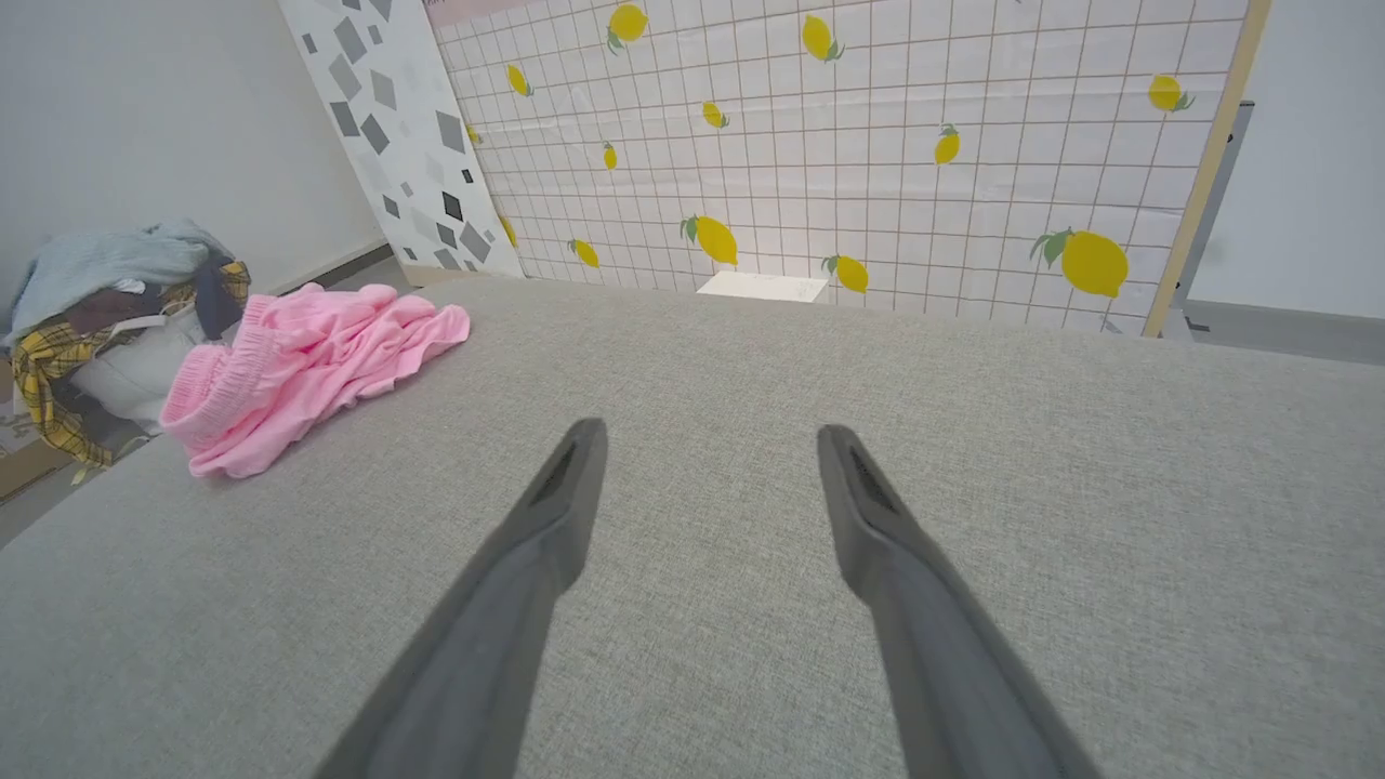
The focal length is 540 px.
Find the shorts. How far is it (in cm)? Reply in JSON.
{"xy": [314, 362], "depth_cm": 36.7}
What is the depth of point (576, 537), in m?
0.09
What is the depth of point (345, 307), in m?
0.38
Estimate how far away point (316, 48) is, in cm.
121.1
